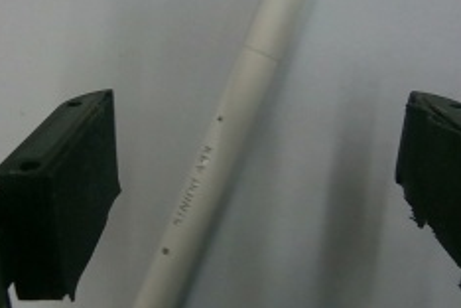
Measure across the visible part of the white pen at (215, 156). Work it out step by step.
Real size ≈ 1.2 cm
Edges: (199, 150), (232, 163)
Size in pixels = sqrt((232 - 199)^2 + (163 - 150)^2) = 35 px
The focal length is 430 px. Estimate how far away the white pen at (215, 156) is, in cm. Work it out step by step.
Distance from the camera = focal length * real size / size in pixels = 430 * 1.2 / 35 = 14.7 cm
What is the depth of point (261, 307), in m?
0.147
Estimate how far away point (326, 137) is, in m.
0.139
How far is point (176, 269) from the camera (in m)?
0.146
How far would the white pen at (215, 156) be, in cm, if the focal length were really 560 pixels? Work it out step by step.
Distance from the camera = focal length * real size / size in pixels = 560 * 1.2 / 35 = 19.2 cm
